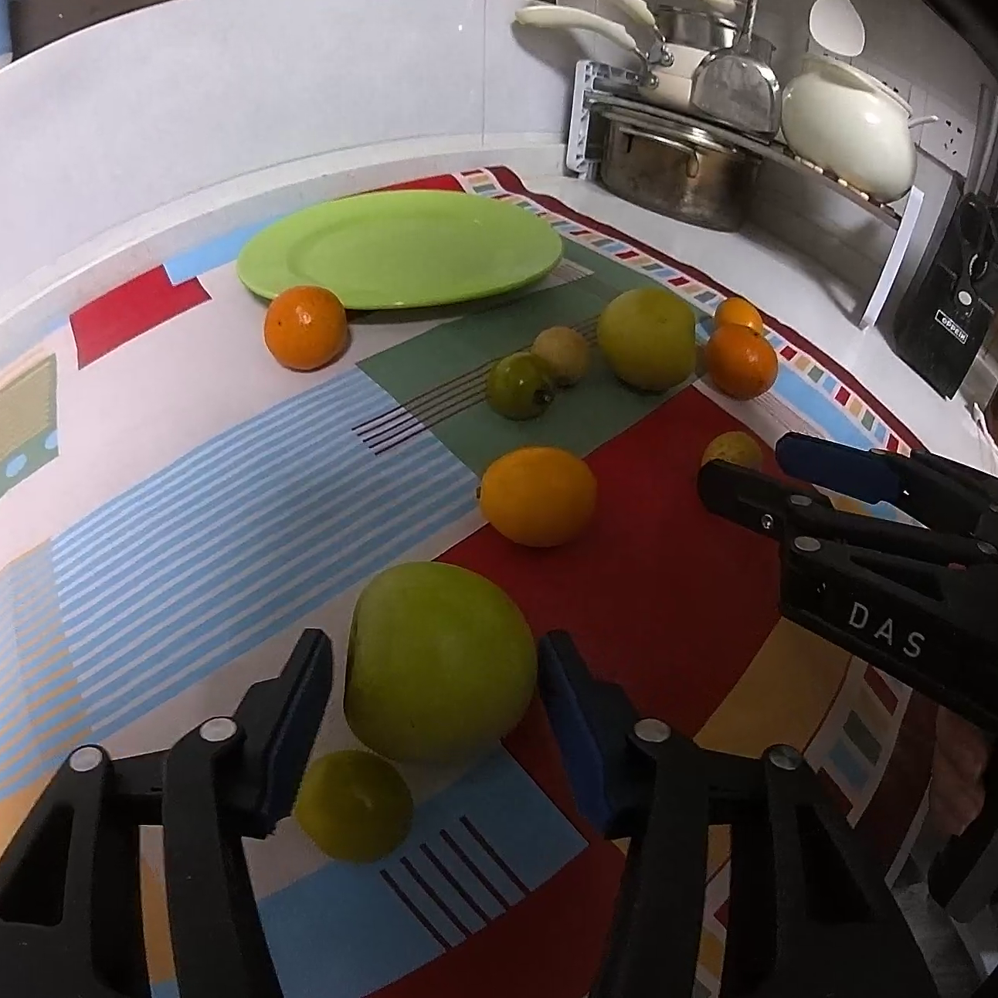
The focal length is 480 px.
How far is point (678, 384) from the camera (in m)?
0.197
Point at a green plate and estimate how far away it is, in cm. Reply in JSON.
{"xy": [407, 246], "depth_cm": 29.7}
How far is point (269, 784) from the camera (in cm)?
6.6
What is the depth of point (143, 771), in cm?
6.5
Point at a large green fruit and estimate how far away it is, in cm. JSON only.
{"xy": [441, 668], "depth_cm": 9.0}
